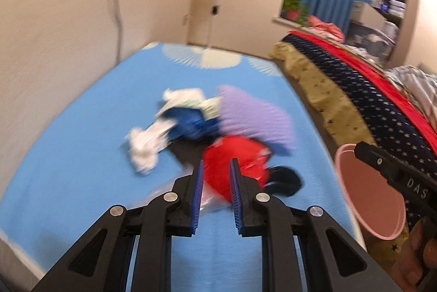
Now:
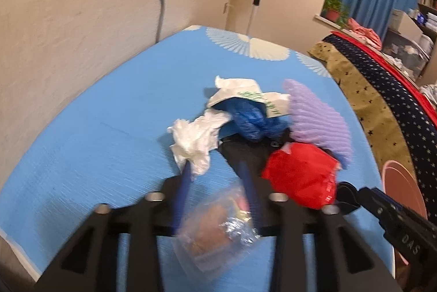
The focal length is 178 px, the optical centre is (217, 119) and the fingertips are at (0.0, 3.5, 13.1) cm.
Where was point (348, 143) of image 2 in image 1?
[288, 133]
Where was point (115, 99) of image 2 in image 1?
[84, 119]
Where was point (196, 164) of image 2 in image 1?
[147, 163]
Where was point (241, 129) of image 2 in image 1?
[185, 131]
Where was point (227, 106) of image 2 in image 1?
[173, 114]
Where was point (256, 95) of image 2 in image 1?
[194, 102]
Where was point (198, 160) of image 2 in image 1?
[148, 160]
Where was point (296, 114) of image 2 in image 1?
[225, 114]
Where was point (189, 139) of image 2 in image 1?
[141, 143]
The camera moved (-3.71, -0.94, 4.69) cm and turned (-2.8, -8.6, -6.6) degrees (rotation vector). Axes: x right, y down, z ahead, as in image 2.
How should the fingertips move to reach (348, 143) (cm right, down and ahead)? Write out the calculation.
In image 1: (288, 133)
Lens distortion: too large to triangulate
Depth by eye ≈ 20.0 cm
Right of the camera ≈ 18.6 cm
Down from the camera ≈ 3.4 cm
From the fingertips = (right, down, depth) - fingertips = (18.6, 3.4, 20.0) - (0.0, 3.5, 13.1) = (18.6, -0.1, 6.9) cm
Between the fingers? no
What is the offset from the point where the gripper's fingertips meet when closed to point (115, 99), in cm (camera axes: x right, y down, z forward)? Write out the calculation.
In image 1: (84, 119)
Lens distortion: too large to triangulate
Depth by eye ≈ 21.3 cm
Right of the camera ≈ -13.9 cm
Down from the camera ≈ -2.7 cm
From the fingertips = (right, down, depth) - fingertips = (-13.9, -2.7, 21.3) - (0.0, 3.5, 13.1) = (-13.9, -6.2, 8.2) cm
Between the fingers? no
